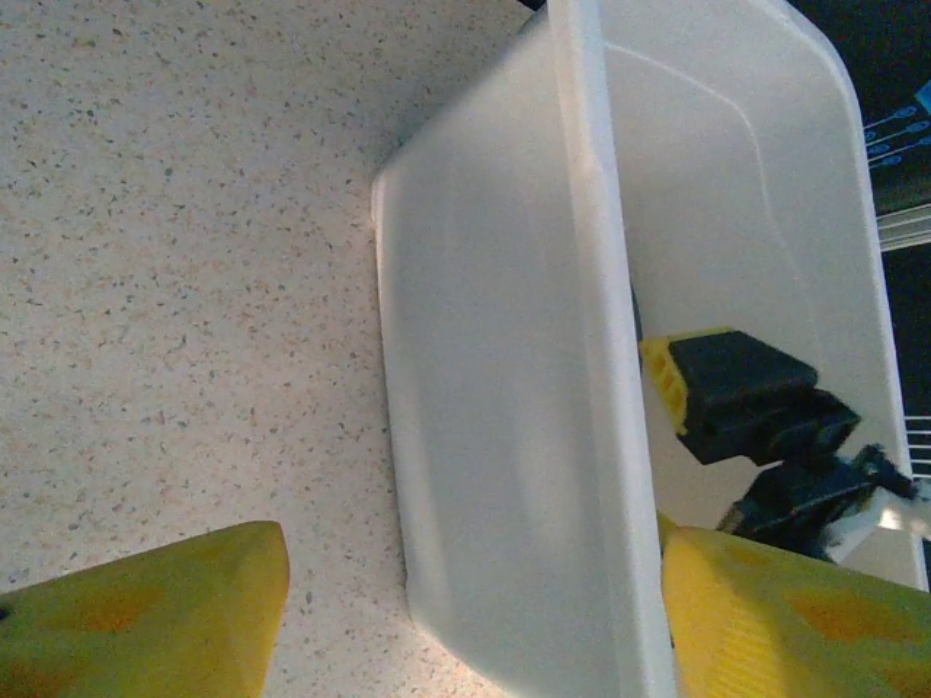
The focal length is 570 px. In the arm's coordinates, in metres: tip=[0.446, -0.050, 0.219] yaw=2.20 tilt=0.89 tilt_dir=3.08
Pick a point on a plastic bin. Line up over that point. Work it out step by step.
Plastic bin: at (716, 102)
Spot straight below the gripper: (195, 485)
Gap right in the image ≈ 0.228 m
Gap up in the image ≈ 0.210 m
Image right, in the arm's axes = (cos(yaw), sin(yaw)) = (cos(2.20), sin(2.20)) = (-0.589, 0.808)
Image up, in the arm's axes = (-sin(yaw), cos(yaw)) = (-0.808, -0.589)
Move = gap right · image right + gap up · image up = 0.228 · (-0.589, 0.808) + 0.210 · (-0.808, -0.589) = (-0.304, 0.061) m
New position = tip + move = (0.446, -0.050) + (-0.304, 0.061) = (0.142, 0.011) m
Distance to move = √((-0.304)² + 0.061²) = 0.310 m
Lined up to begin with (within 0.02 m)? 0.310 ≥ 0.02, so no
